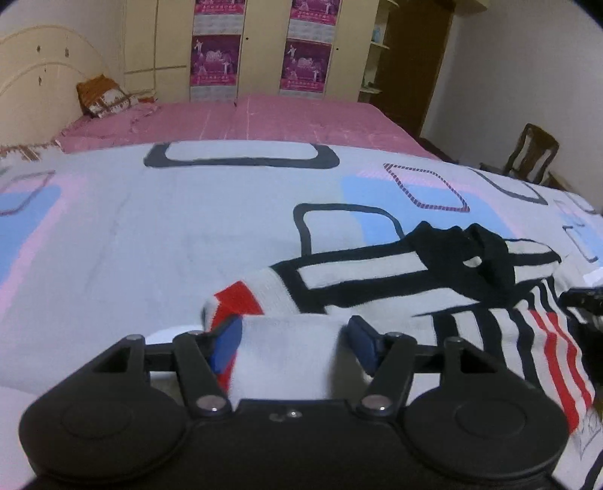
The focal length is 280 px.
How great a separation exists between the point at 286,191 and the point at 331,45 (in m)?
2.310

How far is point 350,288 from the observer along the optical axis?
0.612 feet

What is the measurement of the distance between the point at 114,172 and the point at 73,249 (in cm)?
13.6

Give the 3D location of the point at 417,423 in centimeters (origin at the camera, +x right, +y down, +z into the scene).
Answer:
(2.7, 3.8, 5.1)

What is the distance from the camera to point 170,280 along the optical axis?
6.80 inches

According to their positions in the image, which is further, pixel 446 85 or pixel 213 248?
pixel 446 85

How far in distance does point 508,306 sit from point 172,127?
1384 millimetres

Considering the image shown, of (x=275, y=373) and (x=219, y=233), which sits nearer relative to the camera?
(x=275, y=373)

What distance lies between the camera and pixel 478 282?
0.709 ft

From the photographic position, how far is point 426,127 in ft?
9.891

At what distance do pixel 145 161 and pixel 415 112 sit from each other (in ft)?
11.233

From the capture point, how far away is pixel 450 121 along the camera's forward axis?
103.72 inches

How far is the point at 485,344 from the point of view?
151 mm

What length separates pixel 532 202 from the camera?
0.430 meters

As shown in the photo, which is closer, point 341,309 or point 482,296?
point 341,309

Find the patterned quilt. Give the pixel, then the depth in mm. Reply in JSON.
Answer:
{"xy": [151, 234], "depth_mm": 202}

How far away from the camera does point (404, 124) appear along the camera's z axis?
9.659ft

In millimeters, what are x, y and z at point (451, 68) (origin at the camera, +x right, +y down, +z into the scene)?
(1824, -2218, 2386)
